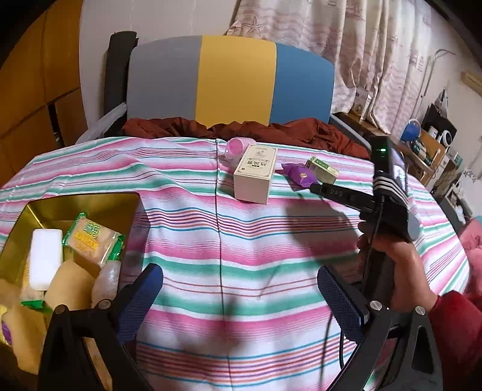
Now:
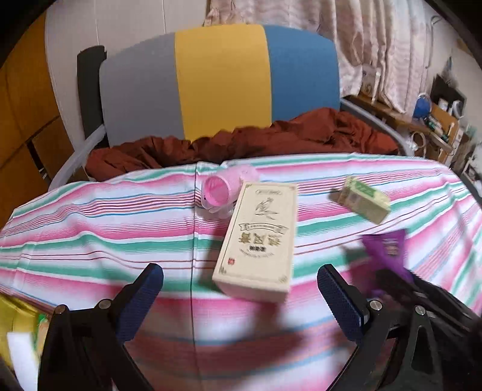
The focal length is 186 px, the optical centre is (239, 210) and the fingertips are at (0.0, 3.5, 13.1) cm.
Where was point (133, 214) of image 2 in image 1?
[174, 158]
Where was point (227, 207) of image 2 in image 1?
[239, 156]
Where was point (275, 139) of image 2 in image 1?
[270, 132]
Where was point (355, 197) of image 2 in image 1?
[314, 167]
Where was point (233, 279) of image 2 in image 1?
[243, 174]
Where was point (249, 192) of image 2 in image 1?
[252, 148]
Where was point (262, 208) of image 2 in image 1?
[259, 154]
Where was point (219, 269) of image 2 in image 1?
[237, 171]
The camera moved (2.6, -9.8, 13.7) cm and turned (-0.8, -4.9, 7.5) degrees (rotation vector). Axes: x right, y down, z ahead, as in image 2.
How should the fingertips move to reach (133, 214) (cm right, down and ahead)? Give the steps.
In image 1: (174, 158)
Lens distortion: too large to triangulate
Estimated depth: about 21.2 cm
Right of the camera: about -13.7 cm
Down from the camera: about 0.6 cm
From the fingertips = (right, down, depth) - fingertips = (-13.7, 0.6, 21.2) - (0.0, 3.5, 13.1) = (-13.7, -2.9, 8.1) cm
If I closed now, would that point be between the fingertips? no
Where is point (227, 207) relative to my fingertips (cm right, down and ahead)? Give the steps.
In image 1: (239, 156)
Lens distortion: small
Without the rotation = (239, 156) rotated by (0.8, 4.9, -7.5) degrees = (248, 152)
Disparity in y = 152 - 207 = -55 px
Pixels from centre = 152 - 210 = -58 px
Depth = (focal length * move down - pixels from centre * move ahead) / disparity = (186 * (-9.8) - (-58) * 13.7) / (-55) = (-1822.8 - (-794.6)) / (-55) = -1028.2 / (-55) = 18.7 cm
Right of the camera = (x - centre x) * depth / focal length = (227 - 239) * 18.7 / 186 = -1.2 cm
Down from the camera = (y - centre y) * depth / focal length = (207 - 210) * 18.7 / 186 = -0.3 cm
From the fingertips = (right, down, depth) - fingertips = (-1.2, -0.3, 18.7) - (0.0, 3.5, 13.1) = (-1.2, -3.8, 5.6) cm
If I closed now, would that point be between the fingertips? no
